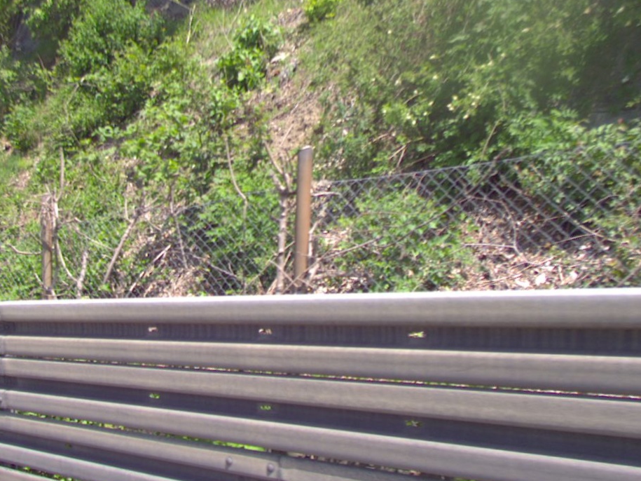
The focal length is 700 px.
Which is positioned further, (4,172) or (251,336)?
(4,172)

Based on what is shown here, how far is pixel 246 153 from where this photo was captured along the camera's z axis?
8.02 m

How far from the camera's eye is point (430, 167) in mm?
6719

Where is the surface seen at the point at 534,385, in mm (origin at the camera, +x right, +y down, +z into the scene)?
(668, 453, 2362)

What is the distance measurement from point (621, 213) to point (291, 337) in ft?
12.4

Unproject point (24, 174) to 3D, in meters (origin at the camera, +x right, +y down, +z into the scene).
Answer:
(-5.60, -1.24, 12.70)

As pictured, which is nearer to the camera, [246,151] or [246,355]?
[246,355]

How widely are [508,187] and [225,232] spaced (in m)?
2.58

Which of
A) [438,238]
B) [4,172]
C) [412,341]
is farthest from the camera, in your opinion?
[4,172]

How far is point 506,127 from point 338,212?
5.43 ft

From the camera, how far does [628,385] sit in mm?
2235

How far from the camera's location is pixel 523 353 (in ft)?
7.69

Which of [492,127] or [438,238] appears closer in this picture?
[438,238]

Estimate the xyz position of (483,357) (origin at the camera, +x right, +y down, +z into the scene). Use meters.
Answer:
(0.52, 0.38, 2.41)

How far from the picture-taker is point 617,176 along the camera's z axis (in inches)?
224

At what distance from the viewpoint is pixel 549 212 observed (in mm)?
6086

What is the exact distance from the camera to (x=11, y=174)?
1317cm

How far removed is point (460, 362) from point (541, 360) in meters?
0.24

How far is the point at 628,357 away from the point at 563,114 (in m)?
4.33

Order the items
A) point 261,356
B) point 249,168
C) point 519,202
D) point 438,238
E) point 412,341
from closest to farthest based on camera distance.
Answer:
point 412,341, point 261,356, point 438,238, point 519,202, point 249,168

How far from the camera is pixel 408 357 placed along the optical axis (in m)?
2.53

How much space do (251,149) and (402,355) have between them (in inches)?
205

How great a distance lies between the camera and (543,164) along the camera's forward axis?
6272 mm
